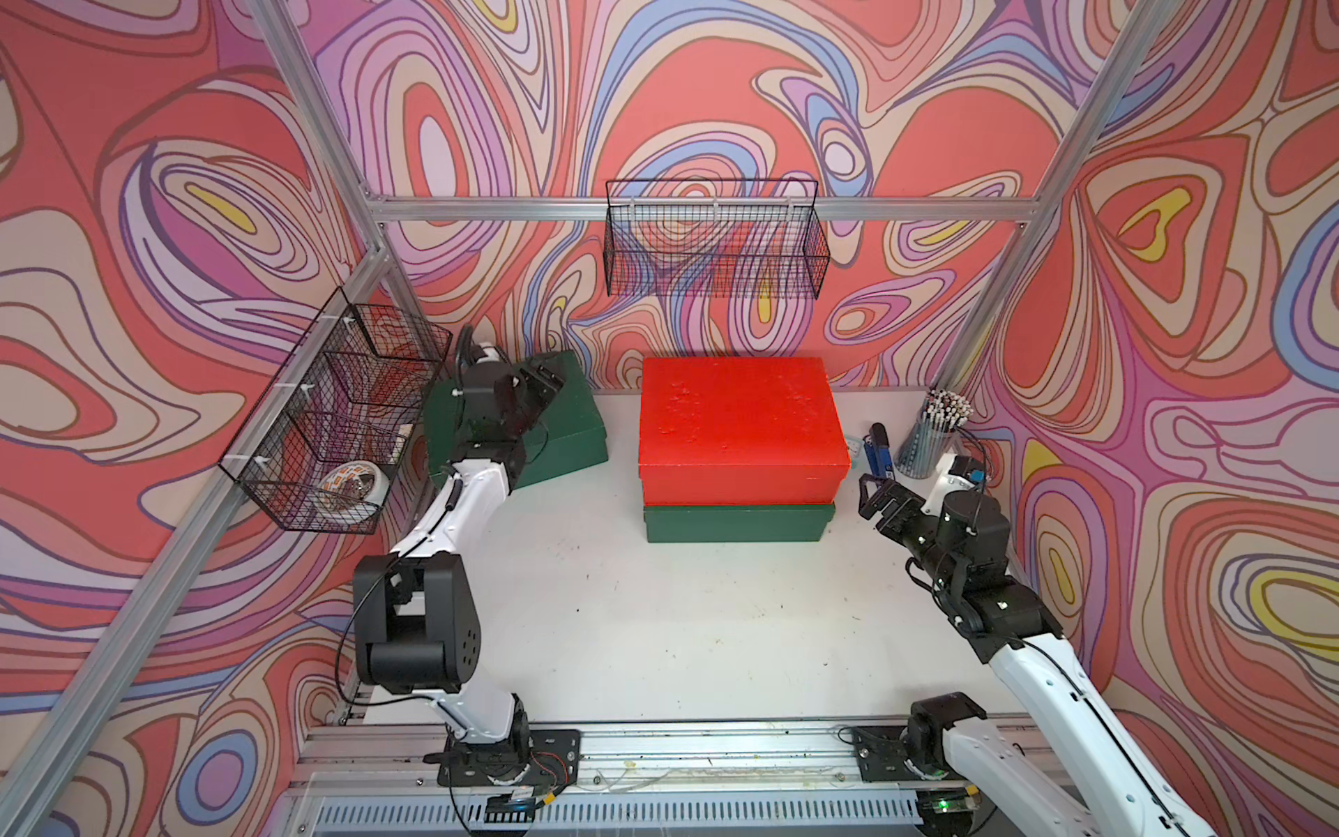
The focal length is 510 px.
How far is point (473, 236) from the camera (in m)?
0.969
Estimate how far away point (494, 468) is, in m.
0.617
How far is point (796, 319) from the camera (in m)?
1.128
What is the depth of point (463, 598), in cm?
47.2
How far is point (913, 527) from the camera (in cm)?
66.5
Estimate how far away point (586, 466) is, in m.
1.092
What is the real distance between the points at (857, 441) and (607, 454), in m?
0.542
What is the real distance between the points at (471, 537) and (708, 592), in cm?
49.4
